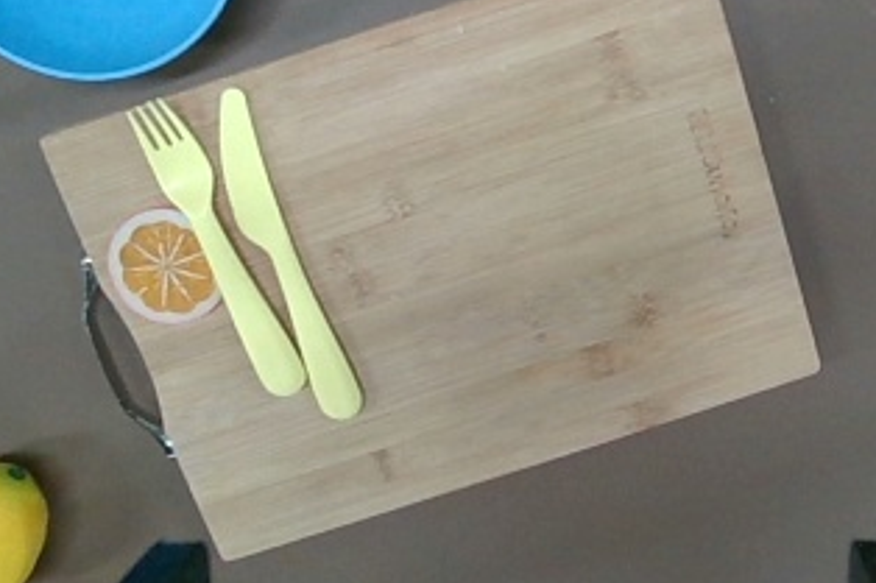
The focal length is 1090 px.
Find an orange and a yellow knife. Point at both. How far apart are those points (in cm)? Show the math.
Orange: pixel (160, 269), depth ≈ 52.1 cm
Yellow knife: pixel (241, 157), depth ≈ 51.4 cm
Offset in the image plane ≈ 6.8 cm
Depth offset = 52.1 - 51.4 = 0.7 cm
Distance = √(offset in the image plane² + depth offset²) = √(6.8² + 0.7²) = 6.8 cm
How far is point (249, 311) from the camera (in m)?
0.526
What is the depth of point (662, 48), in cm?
52.3
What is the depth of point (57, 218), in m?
0.527
